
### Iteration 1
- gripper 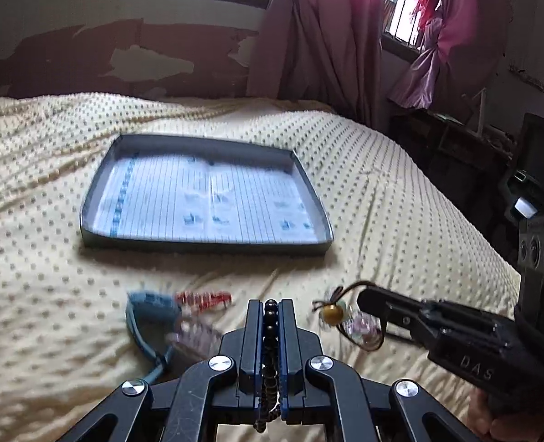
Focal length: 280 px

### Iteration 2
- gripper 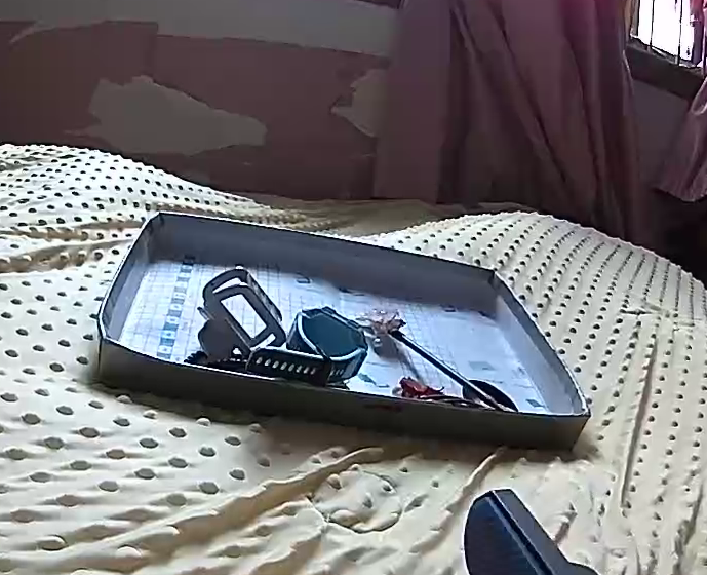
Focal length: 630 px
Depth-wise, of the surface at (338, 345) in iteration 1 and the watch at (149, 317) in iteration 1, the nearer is the watch at (149, 317) in iteration 1.
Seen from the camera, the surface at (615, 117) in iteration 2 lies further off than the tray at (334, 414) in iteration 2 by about 84 cm.
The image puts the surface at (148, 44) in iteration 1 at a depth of 92 cm.
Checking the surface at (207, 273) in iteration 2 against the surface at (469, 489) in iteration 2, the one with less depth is the surface at (469, 489) in iteration 2.
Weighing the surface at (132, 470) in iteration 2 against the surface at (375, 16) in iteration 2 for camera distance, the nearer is the surface at (132, 470) in iteration 2.
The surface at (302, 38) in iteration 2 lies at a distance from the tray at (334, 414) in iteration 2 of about 107 cm.
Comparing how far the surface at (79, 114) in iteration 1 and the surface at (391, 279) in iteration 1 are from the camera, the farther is the surface at (79, 114) in iteration 1.
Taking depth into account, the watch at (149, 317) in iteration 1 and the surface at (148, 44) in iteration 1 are 115 cm apart.
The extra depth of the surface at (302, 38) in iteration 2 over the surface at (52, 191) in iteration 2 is 65 cm.
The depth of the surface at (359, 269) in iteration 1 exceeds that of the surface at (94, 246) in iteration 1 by 9 cm.
